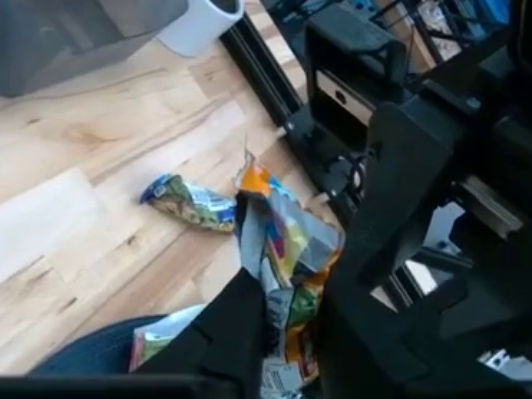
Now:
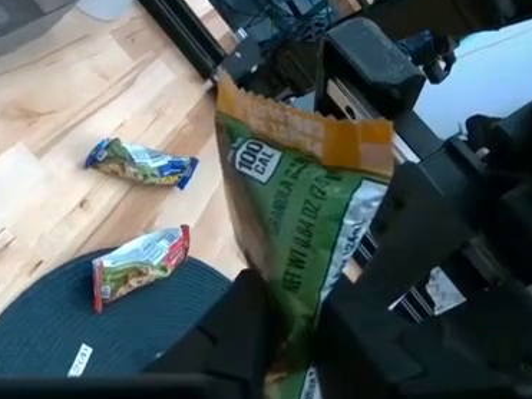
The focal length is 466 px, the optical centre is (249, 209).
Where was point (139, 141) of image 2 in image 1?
[202, 182]
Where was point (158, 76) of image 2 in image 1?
[230, 117]
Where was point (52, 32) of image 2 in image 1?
[130, 60]
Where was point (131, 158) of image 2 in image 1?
[190, 198]
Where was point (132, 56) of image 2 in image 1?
[207, 94]
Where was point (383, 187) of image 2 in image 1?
moved
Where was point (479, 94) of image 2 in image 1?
out of view
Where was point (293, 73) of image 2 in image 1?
hidden
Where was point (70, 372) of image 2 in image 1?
out of view
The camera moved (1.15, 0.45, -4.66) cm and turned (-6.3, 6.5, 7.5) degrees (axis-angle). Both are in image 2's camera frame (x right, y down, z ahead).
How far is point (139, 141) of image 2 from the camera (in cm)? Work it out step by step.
Same point in image 1: (202, 182)
Lens distortion: small
With the camera's turn undone = (202, 182) rotated by (6.3, -6.5, -7.5) degrees = (140, 139)
Shift in y = 139 − 141 = -2 px, too small to triangulate
Depth ≈ 51.1 cm
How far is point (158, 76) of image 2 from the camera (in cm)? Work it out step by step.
Same point in image 1: (230, 117)
Lens distortion: small
With the camera's turn undone = (230, 117) rotated by (6.3, -6.5, -7.5) degrees = (160, 68)
Shift in y = 68 − 76 = -8 px, too small to triangulate
Depth ≈ 58.9 cm
